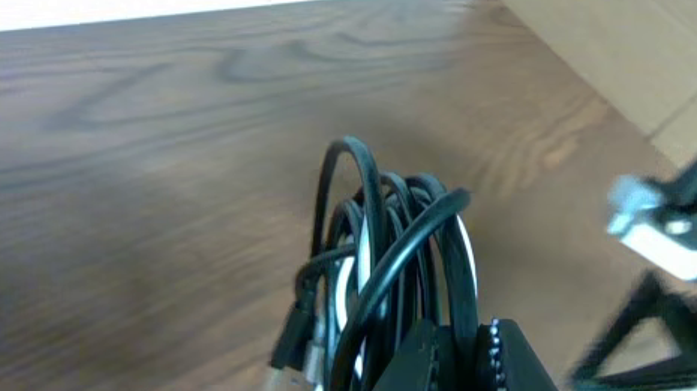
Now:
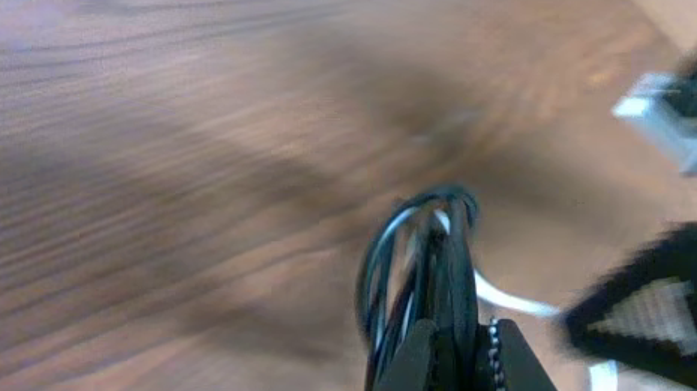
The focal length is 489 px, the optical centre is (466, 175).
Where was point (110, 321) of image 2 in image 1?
out of view
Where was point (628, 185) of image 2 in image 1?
[592, 259]
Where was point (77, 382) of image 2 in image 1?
out of view
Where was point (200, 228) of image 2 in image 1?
[162, 340]
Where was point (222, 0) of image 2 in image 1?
[190, 109]
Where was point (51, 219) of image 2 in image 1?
[5, 345]
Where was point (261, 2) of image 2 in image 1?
[228, 108]
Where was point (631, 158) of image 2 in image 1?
[594, 232]
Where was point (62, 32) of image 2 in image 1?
[29, 151]
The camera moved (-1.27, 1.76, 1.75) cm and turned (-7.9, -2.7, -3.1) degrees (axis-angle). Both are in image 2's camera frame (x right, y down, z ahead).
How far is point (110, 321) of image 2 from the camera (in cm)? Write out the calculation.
In image 1: out of view, so can't triangulate
Depth ~ 25.8 cm
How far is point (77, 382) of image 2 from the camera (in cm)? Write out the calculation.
In image 1: out of view, so can't triangulate
Depth ~ 23.9 cm
